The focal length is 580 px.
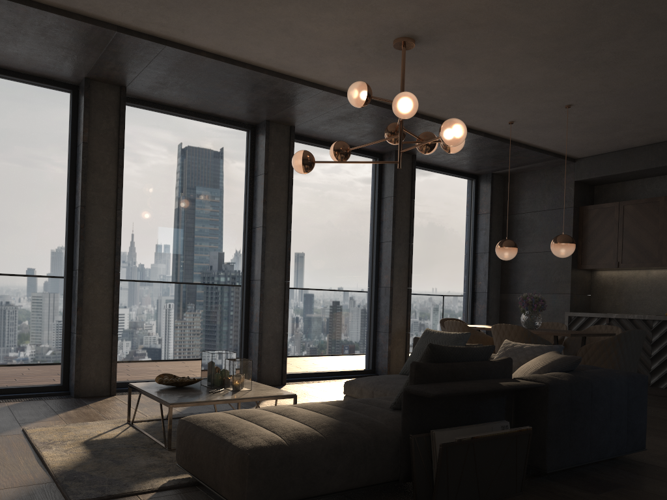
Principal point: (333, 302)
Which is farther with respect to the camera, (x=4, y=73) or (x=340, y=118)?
(x=340, y=118)

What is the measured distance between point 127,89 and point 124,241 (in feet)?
4.90

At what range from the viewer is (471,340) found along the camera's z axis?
5.77 metres

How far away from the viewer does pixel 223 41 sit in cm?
463

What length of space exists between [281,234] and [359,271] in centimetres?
142

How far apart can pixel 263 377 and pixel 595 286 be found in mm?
4874

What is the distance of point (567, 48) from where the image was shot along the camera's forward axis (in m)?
4.55

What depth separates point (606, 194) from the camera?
8014 mm

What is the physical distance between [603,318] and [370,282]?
3.03 metres

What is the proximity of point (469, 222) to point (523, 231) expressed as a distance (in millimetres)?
799

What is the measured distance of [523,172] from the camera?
8.55 meters

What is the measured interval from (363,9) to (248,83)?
5.46 ft

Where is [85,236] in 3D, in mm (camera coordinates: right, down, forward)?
(-2349, -631, 5438)

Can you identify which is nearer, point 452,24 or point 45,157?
point 452,24

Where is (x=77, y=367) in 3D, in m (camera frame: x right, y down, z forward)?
(-2.40, 0.61, 5.40)

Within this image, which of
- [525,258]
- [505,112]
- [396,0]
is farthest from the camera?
[525,258]

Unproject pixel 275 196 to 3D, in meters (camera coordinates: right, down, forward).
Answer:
(-0.66, -1.22, 6.60)

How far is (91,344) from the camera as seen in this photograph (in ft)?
18.0

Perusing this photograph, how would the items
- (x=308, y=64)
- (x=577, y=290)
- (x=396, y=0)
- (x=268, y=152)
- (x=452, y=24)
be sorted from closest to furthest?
(x=396, y=0)
(x=452, y=24)
(x=308, y=64)
(x=268, y=152)
(x=577, y=290)

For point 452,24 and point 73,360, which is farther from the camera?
point 73,360

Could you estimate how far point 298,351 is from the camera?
7.13 m

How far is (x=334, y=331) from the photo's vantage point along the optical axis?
7432mm

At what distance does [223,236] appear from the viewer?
21.4 ft
